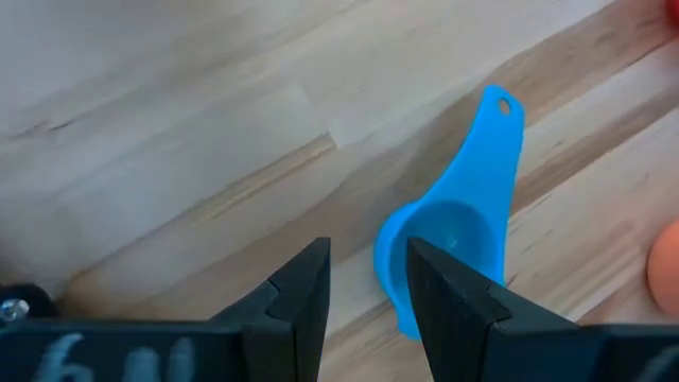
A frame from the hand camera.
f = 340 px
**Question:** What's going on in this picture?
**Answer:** A black two-fingered gripper is positioned over a blue plastic scoop lying on a wooden surface, with bits of red and orange objects at the right edge.

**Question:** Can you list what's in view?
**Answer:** blue scoop, black gripper fingers, wooden surface, partly visible orange and red objects

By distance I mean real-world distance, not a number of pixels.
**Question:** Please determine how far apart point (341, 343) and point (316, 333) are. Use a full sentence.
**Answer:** Going straight from point (341, 343) to point (316, 333) covers 13.1 centimetres.

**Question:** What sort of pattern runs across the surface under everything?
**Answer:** light and dark wood grain

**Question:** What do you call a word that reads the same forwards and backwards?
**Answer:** It's called a palindrome, like "level".

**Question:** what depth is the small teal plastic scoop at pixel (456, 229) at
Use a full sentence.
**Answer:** The small teal plastic scoop at pixel (456, 229) appears at a camera distance of 18.4 centimetres.

